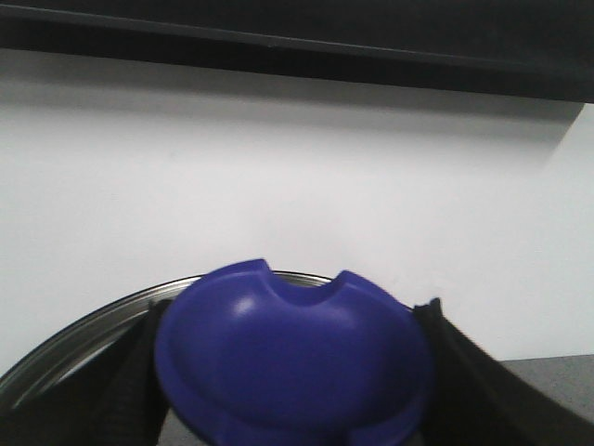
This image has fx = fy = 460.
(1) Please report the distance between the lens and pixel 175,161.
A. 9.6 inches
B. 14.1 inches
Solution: B
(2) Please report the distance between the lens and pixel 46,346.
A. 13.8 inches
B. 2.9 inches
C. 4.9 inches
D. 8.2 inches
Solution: D
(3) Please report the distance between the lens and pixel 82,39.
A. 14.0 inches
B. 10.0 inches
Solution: B
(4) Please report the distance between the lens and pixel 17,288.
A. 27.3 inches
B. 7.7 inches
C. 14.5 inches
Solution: C
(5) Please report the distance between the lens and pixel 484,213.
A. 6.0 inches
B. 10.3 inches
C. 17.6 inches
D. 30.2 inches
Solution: C
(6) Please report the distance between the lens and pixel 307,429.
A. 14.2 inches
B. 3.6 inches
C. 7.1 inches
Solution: B
